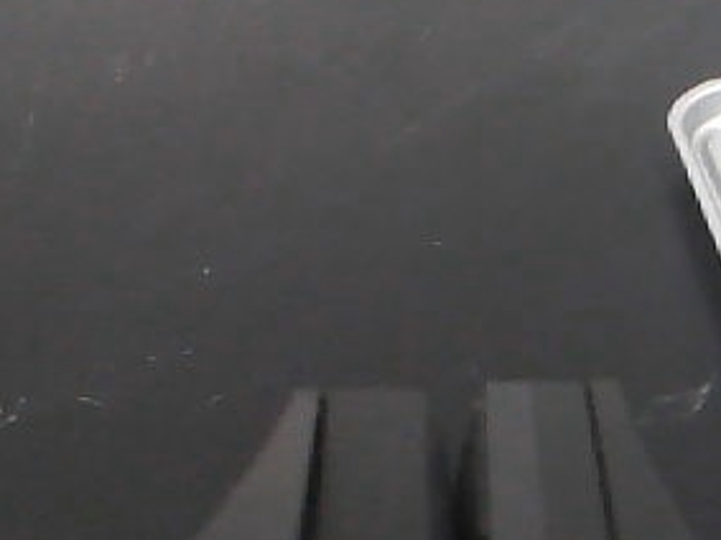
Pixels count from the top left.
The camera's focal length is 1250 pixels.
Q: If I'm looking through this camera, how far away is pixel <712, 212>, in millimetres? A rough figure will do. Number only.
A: 307
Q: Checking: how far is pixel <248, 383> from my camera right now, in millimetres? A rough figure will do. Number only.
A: 317
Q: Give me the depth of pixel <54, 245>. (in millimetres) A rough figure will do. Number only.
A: 377
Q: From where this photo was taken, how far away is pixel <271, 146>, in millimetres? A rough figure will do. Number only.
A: 387
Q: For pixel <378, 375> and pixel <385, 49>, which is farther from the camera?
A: pixel <385, 49>
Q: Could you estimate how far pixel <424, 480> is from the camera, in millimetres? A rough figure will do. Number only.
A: 99
